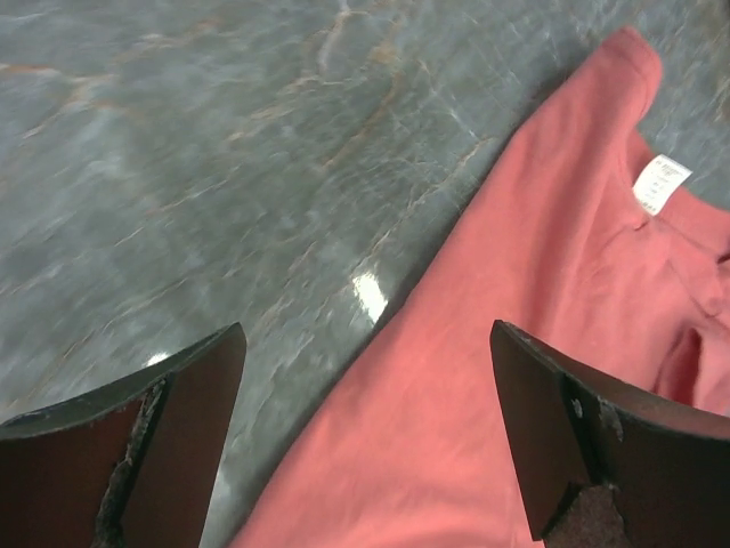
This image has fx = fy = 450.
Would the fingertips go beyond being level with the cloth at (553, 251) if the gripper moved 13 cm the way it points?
Yes.
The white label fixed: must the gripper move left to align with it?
No.
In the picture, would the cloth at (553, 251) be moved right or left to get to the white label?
right
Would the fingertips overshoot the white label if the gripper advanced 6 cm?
No.
